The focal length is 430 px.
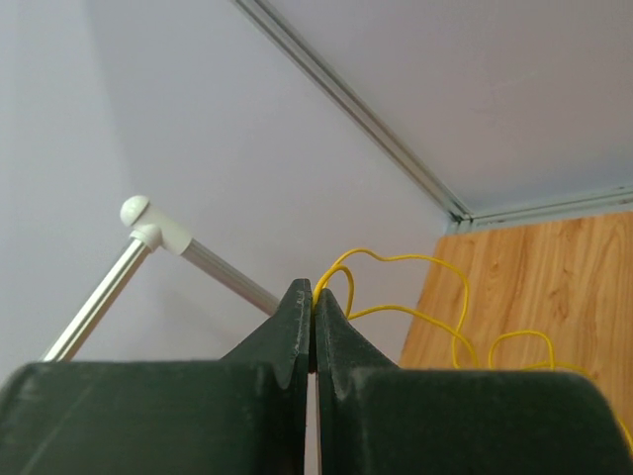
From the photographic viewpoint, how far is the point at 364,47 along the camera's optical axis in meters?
0.679

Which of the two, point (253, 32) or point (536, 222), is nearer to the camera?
point (253, 32)

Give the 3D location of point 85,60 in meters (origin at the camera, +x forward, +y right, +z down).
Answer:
(0.542, -0.295, -0.225)

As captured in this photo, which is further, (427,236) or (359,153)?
(427,236)

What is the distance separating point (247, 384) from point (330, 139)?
0.752 m

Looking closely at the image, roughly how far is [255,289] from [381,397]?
399 millimetres

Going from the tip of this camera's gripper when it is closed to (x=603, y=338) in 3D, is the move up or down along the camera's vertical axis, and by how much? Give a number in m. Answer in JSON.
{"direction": "down", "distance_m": 0.115}

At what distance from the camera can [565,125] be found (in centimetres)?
65.3

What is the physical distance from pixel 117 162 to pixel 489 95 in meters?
0.553

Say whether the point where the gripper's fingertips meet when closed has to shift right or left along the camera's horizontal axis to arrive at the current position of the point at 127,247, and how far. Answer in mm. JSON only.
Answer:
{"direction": "left", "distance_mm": 161}

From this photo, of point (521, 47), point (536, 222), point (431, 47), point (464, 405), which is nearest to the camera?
point (464, 405)

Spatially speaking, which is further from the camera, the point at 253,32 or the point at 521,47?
the point at 253,32

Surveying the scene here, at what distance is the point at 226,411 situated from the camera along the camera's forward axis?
0.106 feet

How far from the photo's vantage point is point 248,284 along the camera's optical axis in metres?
0.421

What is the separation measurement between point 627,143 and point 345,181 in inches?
17.32

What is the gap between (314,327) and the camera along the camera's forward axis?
10.7 centimetres

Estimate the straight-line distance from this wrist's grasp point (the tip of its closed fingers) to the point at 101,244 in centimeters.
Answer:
46.6

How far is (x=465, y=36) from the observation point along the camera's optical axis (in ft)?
1.961

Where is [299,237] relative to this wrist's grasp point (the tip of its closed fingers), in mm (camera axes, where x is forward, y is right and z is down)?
(555, -28, -21)

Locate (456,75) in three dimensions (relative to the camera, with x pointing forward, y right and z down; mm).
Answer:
(656, 215, -249)

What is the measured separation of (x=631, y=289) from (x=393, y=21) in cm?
49.9

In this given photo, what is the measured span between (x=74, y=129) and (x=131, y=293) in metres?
0.216

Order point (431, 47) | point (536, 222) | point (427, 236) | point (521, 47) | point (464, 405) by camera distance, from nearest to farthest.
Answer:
point (464, 405) → point (521, 47) → point (431, 47) → point (536, 222) → point (427, 236)

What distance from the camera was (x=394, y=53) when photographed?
668mm

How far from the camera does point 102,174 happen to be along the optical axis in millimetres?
541

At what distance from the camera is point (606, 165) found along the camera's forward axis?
688 millimetres

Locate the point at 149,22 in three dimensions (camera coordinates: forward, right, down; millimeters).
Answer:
(596, -233, -301)
